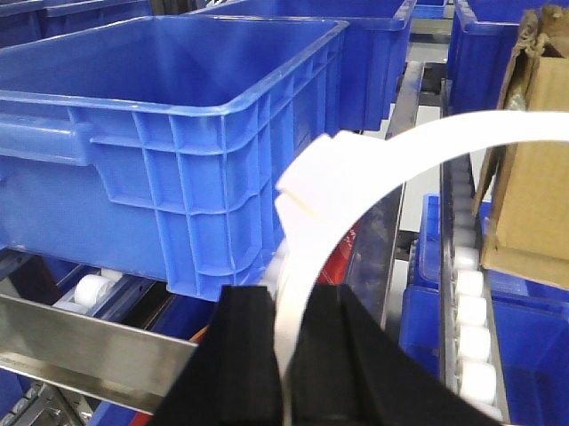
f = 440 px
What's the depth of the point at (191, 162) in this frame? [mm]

304 mm.

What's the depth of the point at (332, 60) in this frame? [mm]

544 mm.

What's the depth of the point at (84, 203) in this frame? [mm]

362 mm.

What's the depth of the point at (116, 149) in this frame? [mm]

316 mm.

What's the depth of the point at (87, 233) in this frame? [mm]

381 mm.

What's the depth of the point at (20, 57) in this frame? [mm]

485 mm.

